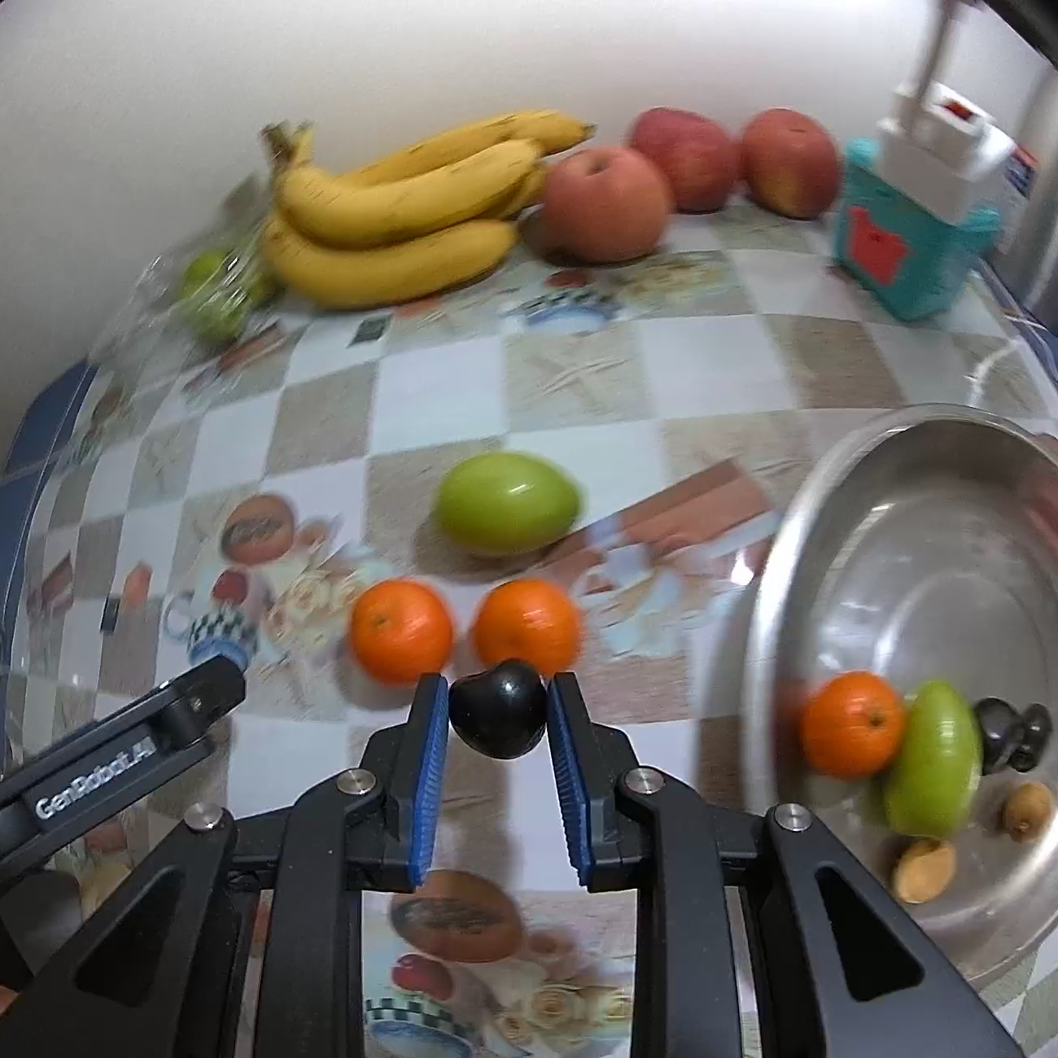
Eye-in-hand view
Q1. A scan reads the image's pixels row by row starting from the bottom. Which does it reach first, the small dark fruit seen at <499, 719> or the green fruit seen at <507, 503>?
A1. the small dark fruit

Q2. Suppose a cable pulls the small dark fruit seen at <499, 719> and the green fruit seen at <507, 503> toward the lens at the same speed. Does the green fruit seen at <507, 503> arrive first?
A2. no

